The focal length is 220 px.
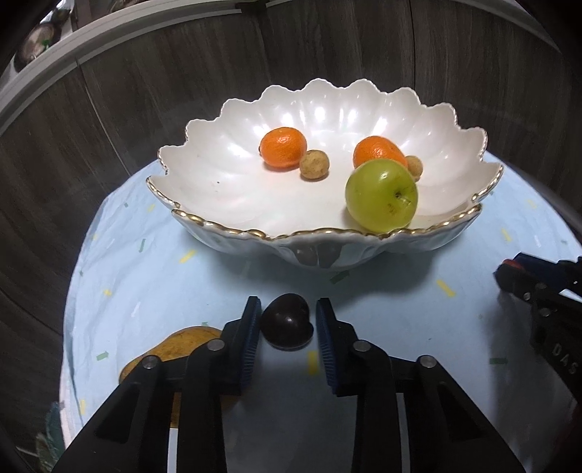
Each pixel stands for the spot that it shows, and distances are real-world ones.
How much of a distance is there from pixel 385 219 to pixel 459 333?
8.5 cm

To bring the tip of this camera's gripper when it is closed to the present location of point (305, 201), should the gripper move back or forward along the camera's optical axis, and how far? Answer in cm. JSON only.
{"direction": "forward", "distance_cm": 4.6}

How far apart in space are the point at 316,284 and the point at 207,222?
0.258 ft

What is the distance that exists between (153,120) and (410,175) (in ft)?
1.47

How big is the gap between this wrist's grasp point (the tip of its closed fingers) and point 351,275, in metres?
0.04

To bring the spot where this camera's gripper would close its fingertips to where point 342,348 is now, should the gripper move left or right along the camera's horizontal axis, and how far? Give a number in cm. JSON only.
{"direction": "right", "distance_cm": 2.1}

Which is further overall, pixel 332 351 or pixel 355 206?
pixel 355 206

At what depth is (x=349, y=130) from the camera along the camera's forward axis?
24.1cm

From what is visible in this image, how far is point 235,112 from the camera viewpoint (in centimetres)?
23.0

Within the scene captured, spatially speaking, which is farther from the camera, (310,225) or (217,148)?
(217,148)

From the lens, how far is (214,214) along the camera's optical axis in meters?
0.16

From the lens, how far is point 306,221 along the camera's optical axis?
6.40 inches

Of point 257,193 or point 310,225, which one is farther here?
point 257,193

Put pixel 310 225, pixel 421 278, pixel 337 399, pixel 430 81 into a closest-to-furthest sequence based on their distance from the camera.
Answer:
pixel 337 399 < pixel 421 278 < pixel 310 225 < pixel 430 81

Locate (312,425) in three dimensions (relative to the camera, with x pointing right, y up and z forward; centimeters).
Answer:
(1.2, -8.9, 8.4)

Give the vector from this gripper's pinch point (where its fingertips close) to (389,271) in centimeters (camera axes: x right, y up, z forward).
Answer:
(6.5, 1.9, 0.2)

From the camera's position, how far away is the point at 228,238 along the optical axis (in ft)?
0.30

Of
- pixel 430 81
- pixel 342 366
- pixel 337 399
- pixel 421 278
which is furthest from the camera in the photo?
pixel 430 81

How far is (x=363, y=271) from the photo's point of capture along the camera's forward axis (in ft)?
0.45

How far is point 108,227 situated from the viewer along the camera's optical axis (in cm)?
21.6

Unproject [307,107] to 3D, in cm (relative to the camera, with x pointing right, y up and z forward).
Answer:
(2.4, 18.1, 24.8)

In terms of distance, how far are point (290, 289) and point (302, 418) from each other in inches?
3.08

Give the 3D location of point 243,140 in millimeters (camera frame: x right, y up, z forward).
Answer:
(-52, 123, 235)

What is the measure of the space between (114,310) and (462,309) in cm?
25.8

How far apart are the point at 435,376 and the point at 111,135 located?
49.9 centimetres

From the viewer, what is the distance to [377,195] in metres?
0.12

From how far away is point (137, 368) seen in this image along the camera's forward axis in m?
0.06
